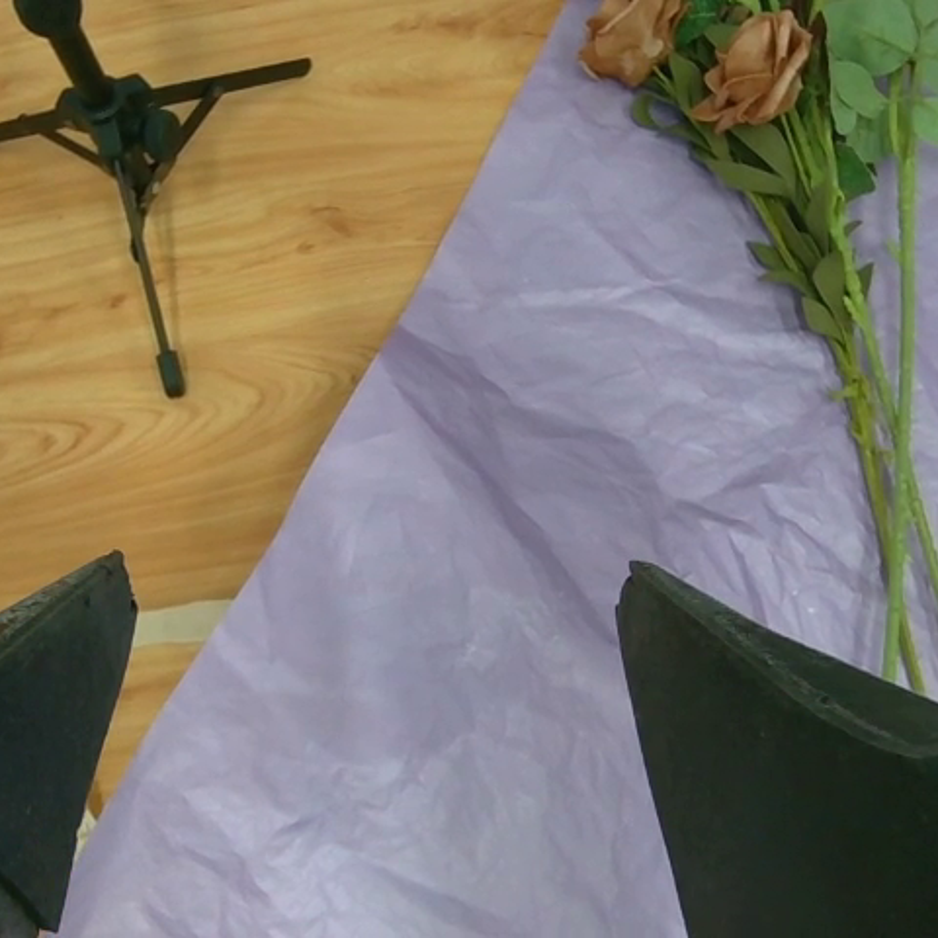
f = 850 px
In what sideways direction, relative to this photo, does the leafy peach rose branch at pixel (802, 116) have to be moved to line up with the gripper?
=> Left
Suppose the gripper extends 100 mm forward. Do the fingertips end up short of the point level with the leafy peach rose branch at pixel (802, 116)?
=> Yes
